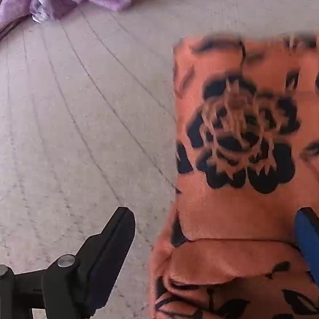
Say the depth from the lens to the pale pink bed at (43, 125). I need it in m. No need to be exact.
I'd estimate 0.20 metres.
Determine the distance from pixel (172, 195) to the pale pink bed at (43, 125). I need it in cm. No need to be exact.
The distance is about 14 centimetres.
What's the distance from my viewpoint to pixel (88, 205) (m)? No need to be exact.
0.15 metres or so.
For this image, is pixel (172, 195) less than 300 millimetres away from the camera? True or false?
True
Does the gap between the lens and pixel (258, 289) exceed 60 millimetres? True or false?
True
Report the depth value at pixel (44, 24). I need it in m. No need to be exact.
Close to 0.33 metres.
